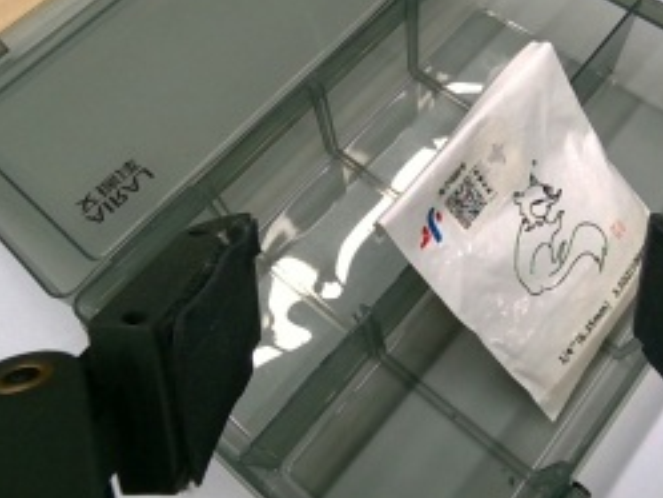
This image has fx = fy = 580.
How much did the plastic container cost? I can't tell its price from the photo.
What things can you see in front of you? I can see a transparent grey plastic container with compartments, a white packet with printing on it, and black gripper parts at the edges.
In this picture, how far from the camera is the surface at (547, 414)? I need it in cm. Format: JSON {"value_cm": 16.8}
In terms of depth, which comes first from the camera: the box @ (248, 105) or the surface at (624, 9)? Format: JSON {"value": "surface at (624, 9)"}
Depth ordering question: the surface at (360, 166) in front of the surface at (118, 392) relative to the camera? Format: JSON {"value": false}
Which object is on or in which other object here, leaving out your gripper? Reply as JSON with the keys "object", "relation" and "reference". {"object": "white packet", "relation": "in", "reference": "grey plastic container"}
